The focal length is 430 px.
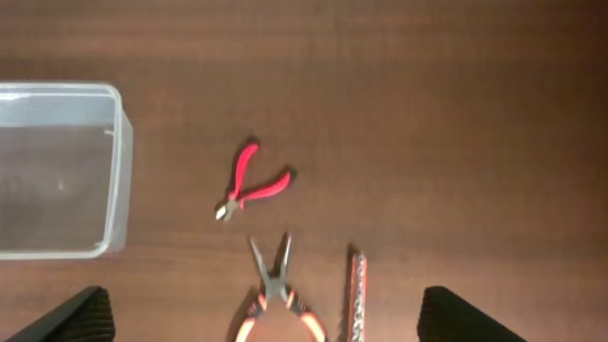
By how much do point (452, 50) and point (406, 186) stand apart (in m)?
0.22

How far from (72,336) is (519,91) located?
65.7 cm

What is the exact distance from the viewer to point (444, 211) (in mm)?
560

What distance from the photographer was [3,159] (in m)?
0.50

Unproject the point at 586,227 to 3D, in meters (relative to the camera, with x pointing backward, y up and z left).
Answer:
(-0.579, -0.070, -0.355)

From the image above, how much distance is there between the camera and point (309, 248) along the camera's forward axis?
20.72 inches

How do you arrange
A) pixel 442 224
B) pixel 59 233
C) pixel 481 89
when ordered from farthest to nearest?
1. pixel 481 89
2. pixel 442 224
3. pixel 59 233

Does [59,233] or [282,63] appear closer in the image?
[59,233]

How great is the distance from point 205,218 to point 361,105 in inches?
10.03

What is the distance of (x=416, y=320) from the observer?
20.56 inches

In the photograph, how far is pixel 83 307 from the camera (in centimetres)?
8.0

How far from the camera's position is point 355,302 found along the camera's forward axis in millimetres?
513

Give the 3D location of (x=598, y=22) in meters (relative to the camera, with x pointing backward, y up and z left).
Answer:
(-0.665, 0.221, -0.433)

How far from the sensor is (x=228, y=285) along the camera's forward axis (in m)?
0.50

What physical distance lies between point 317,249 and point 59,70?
1.376 feet

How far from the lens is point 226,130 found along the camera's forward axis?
0.55 metres

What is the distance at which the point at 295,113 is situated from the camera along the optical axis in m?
0.57

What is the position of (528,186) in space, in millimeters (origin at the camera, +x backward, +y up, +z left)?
(-583, -19, -289)

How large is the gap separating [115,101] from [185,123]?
0.382 ft

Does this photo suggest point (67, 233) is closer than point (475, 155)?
Yes

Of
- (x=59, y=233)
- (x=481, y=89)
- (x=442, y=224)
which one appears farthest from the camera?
(x=481, y=89)

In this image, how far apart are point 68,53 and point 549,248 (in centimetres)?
68.0

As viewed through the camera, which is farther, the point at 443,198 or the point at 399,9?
the point at 399,9
